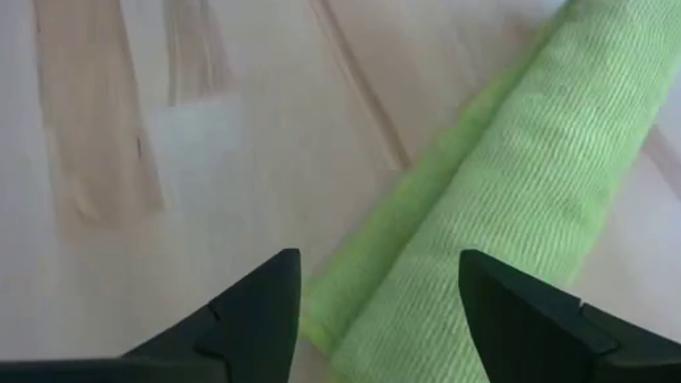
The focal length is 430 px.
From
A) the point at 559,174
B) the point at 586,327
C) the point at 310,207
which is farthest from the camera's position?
the point at 310,207

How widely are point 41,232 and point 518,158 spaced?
0.652 feet

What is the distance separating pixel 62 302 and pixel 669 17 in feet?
0.910

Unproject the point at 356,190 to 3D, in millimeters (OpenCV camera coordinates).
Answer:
(7, -1, 190)

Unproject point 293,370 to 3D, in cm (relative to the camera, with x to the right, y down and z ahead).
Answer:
(-1.8, 6.8, 16.0)

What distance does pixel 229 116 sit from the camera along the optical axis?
206 mm

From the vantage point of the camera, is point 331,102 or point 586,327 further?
point 331,102

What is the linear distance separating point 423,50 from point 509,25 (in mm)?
50

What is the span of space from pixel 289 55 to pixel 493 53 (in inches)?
4.16

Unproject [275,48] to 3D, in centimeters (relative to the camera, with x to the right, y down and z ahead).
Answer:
(-3.3, -7.4, 22.2)

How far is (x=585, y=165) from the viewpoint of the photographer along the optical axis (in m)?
0.156

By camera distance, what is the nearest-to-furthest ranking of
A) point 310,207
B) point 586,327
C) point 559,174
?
point 586,327
point 559,174
point 310,207

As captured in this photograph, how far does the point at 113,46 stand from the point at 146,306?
13.7 centimetres

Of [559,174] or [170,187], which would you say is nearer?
[559,174]

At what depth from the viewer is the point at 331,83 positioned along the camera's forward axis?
0.700ft

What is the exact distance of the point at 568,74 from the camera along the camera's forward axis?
0.553ft

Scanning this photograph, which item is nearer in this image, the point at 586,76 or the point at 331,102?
the point at 586,76

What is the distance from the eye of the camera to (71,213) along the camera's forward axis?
0.617 ft

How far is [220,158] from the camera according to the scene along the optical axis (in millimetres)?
197

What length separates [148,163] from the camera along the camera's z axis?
19.7 cm

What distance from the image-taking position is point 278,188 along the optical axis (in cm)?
19.1

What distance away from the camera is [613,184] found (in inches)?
6.35

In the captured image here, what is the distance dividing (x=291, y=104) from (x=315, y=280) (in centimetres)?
8.7
